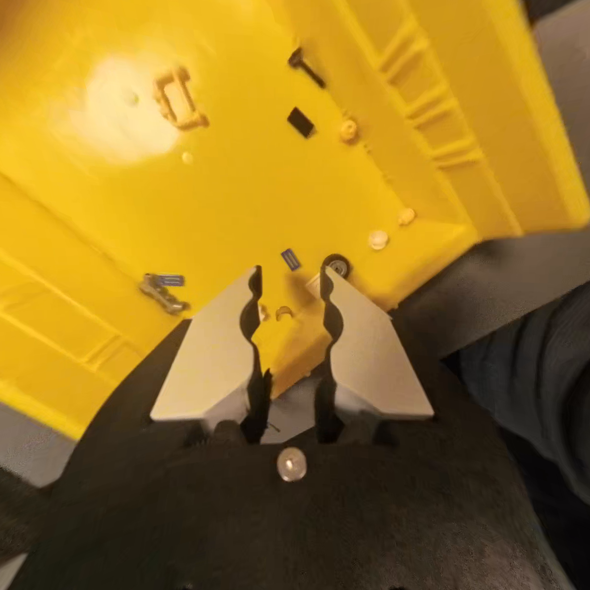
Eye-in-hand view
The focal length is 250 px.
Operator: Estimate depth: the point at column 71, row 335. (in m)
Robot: 0.127 metres.
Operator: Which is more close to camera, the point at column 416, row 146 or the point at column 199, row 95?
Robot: The point at column 416, row 146.
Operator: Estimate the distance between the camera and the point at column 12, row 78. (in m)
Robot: 0.139 metres.
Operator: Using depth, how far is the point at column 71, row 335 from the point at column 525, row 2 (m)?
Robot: 0.291 metres.
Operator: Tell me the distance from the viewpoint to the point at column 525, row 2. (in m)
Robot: 0.129 metres.
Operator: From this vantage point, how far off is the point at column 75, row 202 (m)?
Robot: 0.164 metres.
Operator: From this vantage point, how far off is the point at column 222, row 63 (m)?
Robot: 0.145 metres.
